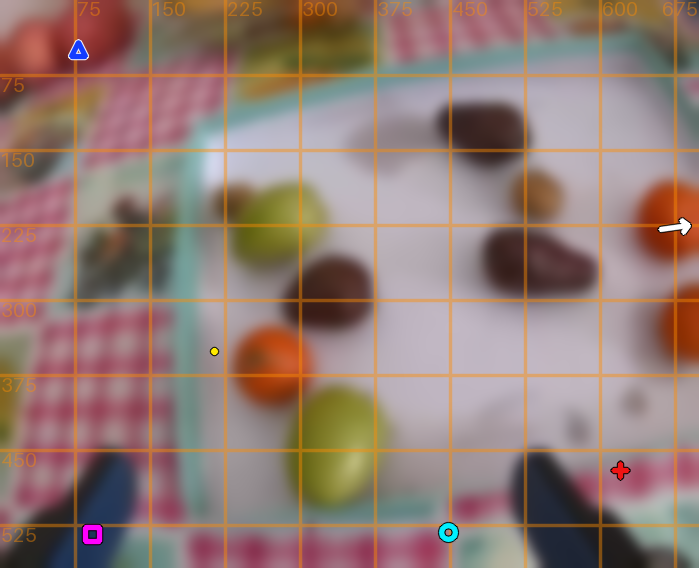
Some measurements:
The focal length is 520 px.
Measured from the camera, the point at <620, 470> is 0.192 m away.
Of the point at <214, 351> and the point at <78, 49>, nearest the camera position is the point at <214, 351>.
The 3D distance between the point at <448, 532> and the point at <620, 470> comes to 0.080 m.
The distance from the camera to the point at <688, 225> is 0.204 m.
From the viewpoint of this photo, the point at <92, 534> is 0.080 m away.
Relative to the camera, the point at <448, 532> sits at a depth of 0.198 m.
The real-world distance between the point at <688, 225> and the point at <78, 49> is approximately 0.505 m.
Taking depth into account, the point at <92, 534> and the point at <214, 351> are 0.177 m apart.
